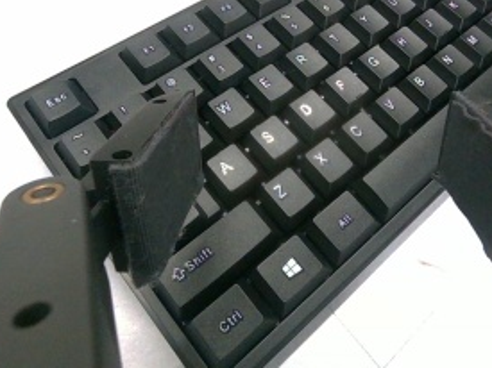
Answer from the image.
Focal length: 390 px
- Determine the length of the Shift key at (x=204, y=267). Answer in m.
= 0.04
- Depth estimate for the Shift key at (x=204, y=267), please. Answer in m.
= 0.12
